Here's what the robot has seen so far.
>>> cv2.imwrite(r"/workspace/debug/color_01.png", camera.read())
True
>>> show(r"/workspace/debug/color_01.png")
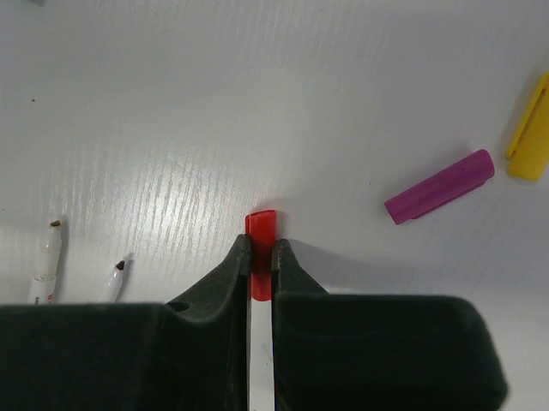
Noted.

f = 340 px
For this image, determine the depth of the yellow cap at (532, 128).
123 millimeters

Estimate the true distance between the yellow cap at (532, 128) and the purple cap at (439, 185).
38 millimeters

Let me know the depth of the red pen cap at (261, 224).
141 millimeters

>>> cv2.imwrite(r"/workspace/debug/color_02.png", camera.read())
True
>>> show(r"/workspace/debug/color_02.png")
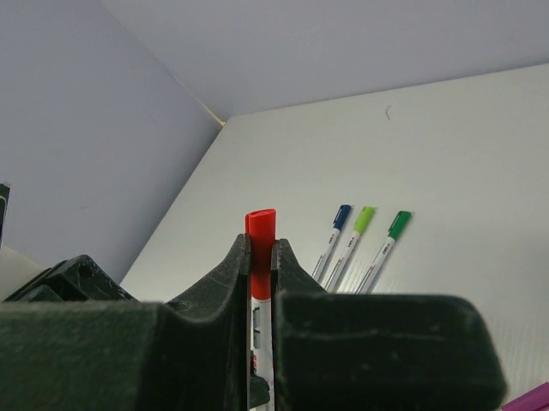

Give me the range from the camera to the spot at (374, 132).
553 millimeters

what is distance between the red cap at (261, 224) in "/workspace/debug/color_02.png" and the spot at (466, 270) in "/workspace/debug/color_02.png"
299 millimeters

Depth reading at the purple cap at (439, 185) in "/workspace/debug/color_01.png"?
130 millimeters

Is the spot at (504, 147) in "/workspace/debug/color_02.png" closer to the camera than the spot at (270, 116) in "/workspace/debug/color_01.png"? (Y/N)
N

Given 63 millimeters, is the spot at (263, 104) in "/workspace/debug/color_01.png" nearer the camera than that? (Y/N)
N

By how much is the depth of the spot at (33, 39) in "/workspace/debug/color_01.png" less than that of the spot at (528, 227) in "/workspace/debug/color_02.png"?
210 millimeters

